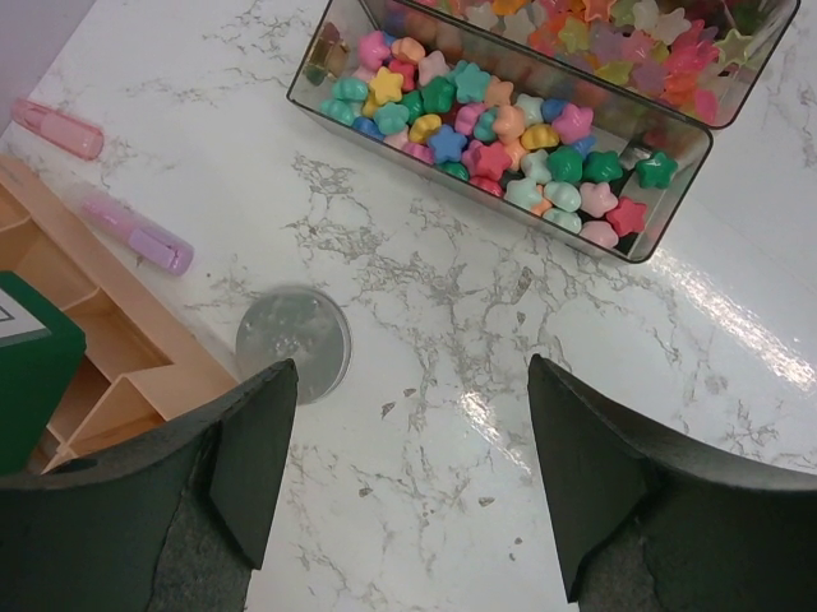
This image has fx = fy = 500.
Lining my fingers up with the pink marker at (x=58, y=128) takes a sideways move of 28.1 cm left.
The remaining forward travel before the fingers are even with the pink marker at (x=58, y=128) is 27.9 cm.
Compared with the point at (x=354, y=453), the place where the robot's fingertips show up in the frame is higher.
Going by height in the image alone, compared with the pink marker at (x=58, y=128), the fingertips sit lower.
